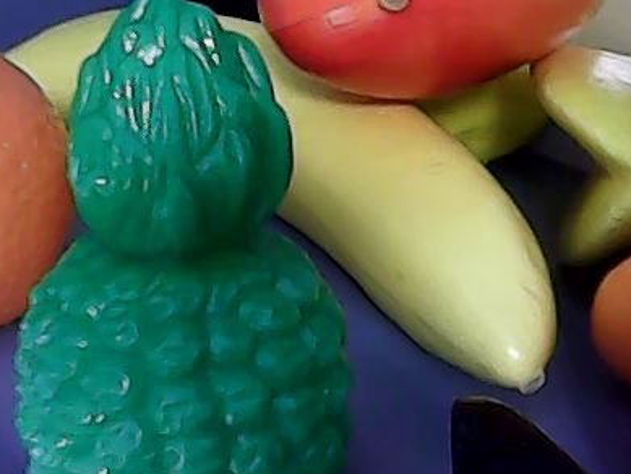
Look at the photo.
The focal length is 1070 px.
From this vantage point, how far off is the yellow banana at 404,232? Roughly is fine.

20 cm

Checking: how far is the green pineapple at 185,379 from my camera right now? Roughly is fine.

12 cm

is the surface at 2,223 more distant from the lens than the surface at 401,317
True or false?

False

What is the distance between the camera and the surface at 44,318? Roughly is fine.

13 cm

